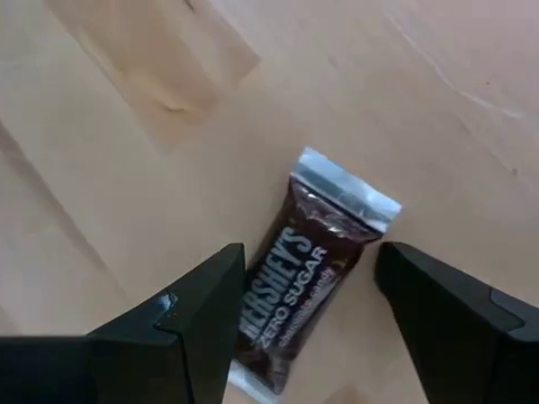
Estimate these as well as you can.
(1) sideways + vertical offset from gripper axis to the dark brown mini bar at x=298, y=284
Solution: Move the gripper 0.9 cm left and 0.1 cm down.
